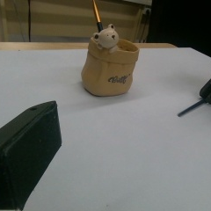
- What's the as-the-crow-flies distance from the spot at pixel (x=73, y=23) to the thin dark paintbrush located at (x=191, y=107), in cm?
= 153.2
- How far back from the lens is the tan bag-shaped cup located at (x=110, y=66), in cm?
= 27.7
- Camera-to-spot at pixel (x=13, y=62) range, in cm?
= 35.3
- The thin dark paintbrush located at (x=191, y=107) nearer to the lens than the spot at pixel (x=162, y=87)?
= Yes.
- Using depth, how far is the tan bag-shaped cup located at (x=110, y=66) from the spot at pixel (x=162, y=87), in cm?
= 14.7
